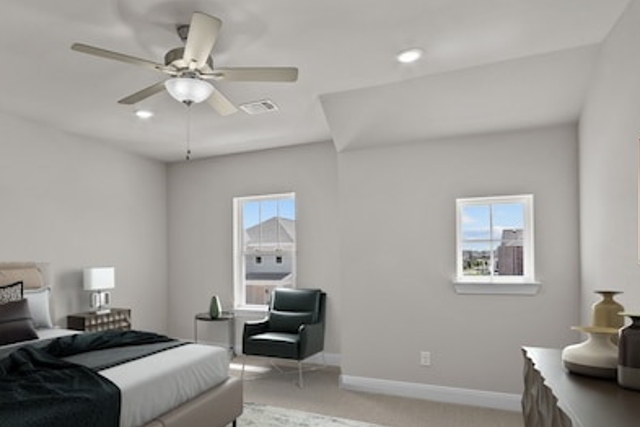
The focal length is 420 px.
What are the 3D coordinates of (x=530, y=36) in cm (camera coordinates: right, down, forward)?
(125, -106, 296)

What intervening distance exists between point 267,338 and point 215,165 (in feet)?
8.37

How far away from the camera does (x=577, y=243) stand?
3.86 metres

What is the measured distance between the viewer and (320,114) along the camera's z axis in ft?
13.9

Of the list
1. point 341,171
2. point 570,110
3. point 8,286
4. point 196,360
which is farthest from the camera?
point 341,171

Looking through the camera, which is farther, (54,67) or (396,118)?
(396,118)

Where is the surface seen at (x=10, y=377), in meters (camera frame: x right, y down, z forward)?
(-1.59, 0.84, 1.89)

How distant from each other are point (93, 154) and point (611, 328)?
189 inches

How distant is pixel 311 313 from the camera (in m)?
4.76

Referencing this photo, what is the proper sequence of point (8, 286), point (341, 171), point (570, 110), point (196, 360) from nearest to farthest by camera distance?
point (196, 360) → point (8, 286) → point (570, 110) → point (341, 171)

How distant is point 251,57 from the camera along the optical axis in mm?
2977

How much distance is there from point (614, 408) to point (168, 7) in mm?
2667

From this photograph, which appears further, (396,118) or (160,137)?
(160,137)

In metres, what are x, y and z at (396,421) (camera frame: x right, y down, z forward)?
(0.60, 1.70, 3.42)

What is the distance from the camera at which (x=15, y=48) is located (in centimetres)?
262

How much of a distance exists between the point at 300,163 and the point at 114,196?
2.31m

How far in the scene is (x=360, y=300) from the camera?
4315 millimetres

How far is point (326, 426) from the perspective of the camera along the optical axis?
3214 mm

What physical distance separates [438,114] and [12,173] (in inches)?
154

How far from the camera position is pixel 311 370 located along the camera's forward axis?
482cm

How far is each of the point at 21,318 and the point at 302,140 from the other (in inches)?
136

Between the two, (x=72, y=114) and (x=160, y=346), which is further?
(x=72, y=114)

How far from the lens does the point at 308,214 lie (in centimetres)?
526
